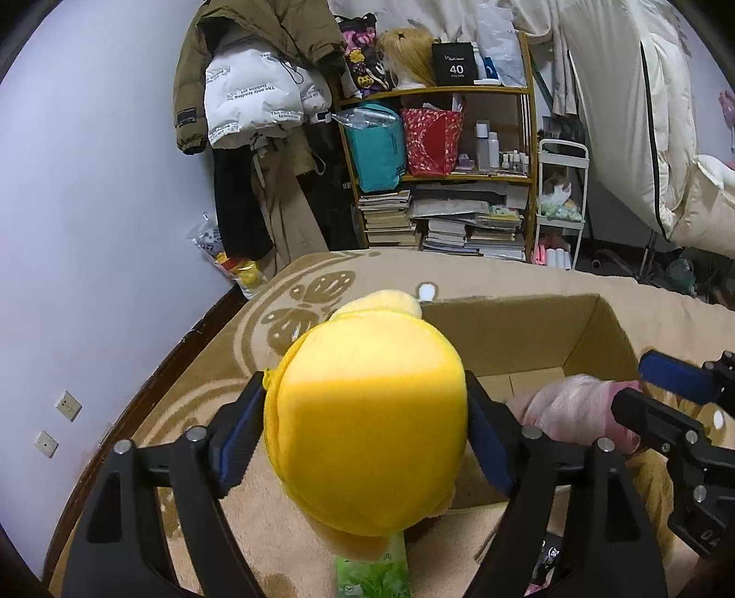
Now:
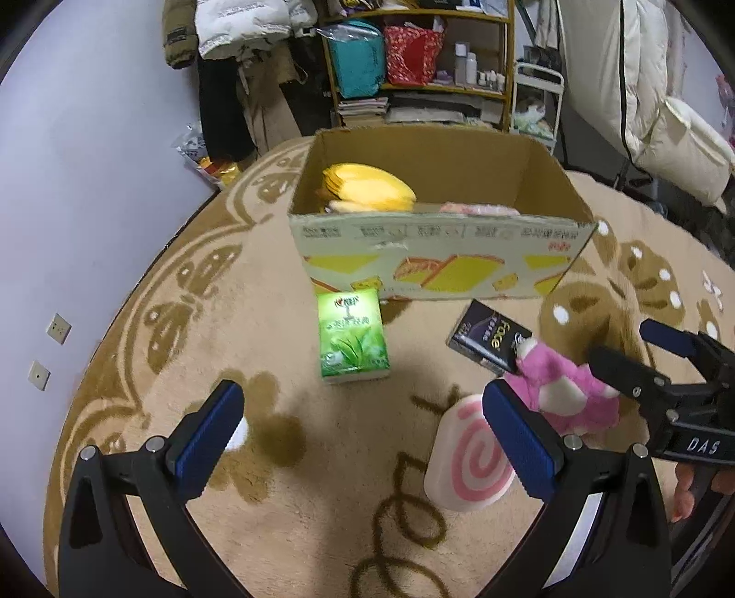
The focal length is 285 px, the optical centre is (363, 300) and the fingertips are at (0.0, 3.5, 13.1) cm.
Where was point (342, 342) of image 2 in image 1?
[361, 577]
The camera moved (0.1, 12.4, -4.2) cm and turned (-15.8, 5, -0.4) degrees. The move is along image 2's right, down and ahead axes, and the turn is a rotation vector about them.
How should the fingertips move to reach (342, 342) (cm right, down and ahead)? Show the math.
Match in image 1: (361, 577)
Lens distortion: too large to triangulate
Estimated depth ≈ 22.2 cm
Right of the camera = (x − centre x) × depth ÷ focal length = (342 − 363) × 22.2 ÷ 285 = -1.6 cm
Down from the camera = (y − centre y) × depth ÷ focal length = (342 − 300) × 22.2 ÷ 285 = 3.3 cm
Offset = (right, down, depth) − fingertips = (-1.6, 3.3, 22.2) − (0.0, 3.5, 13.1) = (-1.6, -0.2, 9.1) cm
Between the fingers? no
